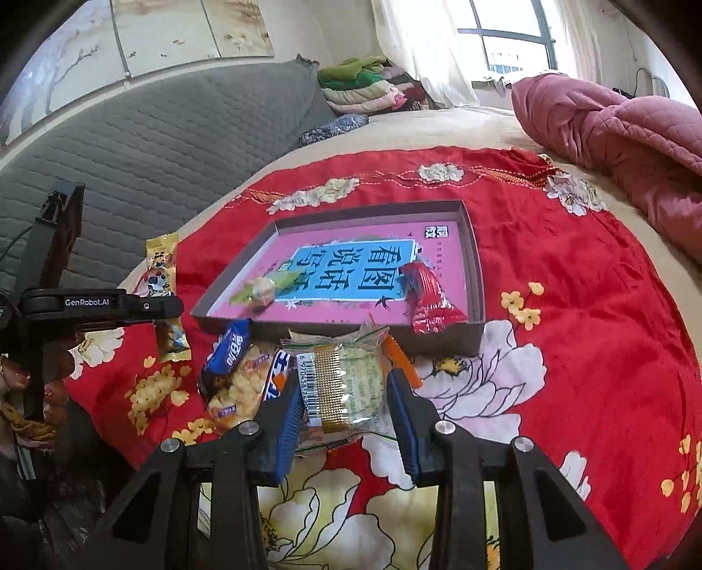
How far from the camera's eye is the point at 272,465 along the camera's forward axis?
65mm

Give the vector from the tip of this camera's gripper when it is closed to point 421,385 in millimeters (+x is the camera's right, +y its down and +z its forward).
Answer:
(53, 20, 56)

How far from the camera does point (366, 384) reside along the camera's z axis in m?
0.103

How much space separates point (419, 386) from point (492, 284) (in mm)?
126

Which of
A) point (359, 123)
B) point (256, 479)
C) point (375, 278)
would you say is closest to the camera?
point (256, 479)

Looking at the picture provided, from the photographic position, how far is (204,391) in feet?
0.656

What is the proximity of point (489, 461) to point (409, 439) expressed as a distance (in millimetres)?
27

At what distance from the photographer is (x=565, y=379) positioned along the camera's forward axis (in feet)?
0.458

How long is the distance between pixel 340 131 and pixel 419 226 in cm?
112.4

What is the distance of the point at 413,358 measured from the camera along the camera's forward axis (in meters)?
0.203

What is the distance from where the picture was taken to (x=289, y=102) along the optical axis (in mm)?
1126

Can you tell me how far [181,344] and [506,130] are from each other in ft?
3.701

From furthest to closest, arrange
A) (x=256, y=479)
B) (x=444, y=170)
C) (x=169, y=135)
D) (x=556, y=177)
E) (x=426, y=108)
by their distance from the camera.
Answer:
(x=426, y=108) → (x=169, y=135) → (x=444, y=170) → (x=556, y=177) → (x=256, y=479)

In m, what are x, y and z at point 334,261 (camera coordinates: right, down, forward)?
(-0.016, -0.055, 0.327)

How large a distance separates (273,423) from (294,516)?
10.4 centimetres

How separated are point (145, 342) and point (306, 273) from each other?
0.248m

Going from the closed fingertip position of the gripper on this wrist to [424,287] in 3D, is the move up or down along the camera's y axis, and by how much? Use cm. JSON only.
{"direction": "up", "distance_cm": 5.1}

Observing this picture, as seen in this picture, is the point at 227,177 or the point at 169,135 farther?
the point at 227,177

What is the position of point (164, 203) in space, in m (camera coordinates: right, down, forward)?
(-0.558, -0.315, 0.637)

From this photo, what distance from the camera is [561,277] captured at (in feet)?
0.695

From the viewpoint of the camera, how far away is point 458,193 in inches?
15.12

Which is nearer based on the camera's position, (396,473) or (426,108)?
(396,473)

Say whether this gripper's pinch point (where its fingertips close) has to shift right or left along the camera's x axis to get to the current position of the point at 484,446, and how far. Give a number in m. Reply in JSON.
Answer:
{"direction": "right", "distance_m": 0.042}

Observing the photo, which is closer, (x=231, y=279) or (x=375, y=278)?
(x=375, y=278)

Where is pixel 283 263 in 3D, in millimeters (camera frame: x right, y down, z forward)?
(-89, -60, 362)

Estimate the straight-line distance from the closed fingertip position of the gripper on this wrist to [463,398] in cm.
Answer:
8.8

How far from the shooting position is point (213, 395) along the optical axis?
195 millimetres
